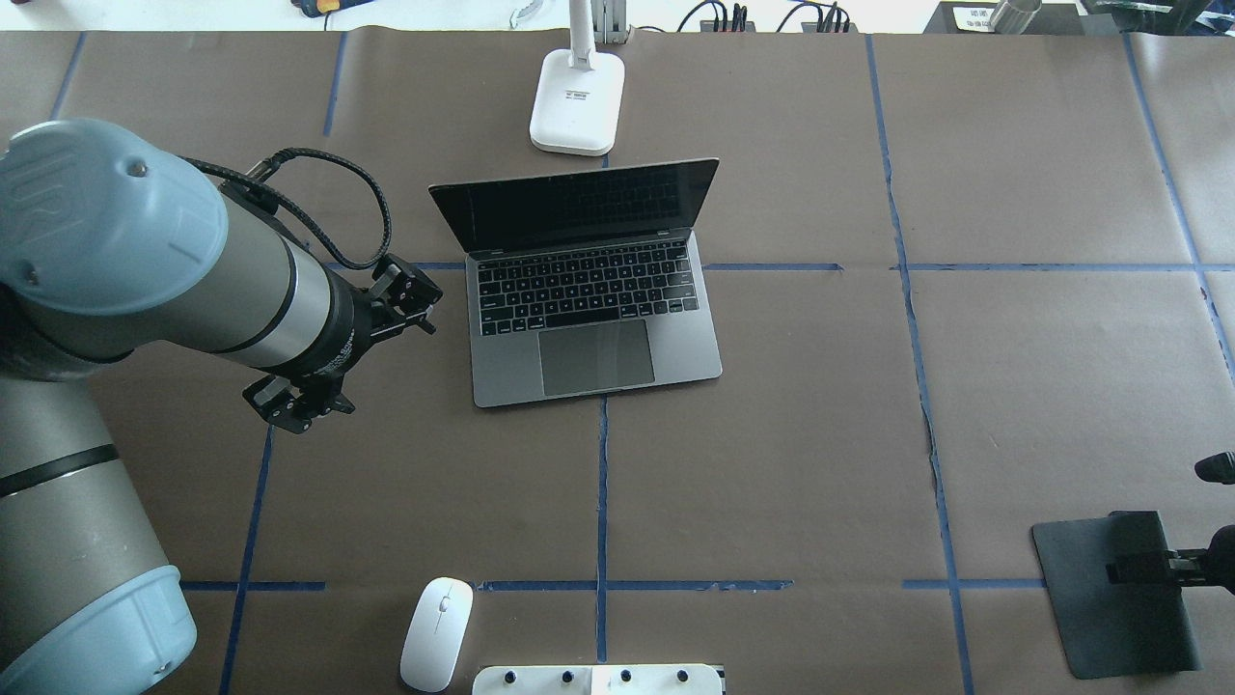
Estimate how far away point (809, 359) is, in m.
0.85
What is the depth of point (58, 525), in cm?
28.8
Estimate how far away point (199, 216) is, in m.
0.28
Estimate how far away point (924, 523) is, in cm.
78.6
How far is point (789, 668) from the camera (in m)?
0.73
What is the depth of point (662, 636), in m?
0.74
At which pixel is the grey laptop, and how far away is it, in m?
(527, 243), 0.895 m
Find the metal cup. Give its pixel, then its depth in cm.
(1013, 16), 107.5 cm
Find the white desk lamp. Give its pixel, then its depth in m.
(576, 106), 0.966 m
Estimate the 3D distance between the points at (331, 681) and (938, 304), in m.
0.85
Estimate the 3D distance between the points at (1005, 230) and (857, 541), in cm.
48.6
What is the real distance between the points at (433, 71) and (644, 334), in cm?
53.1
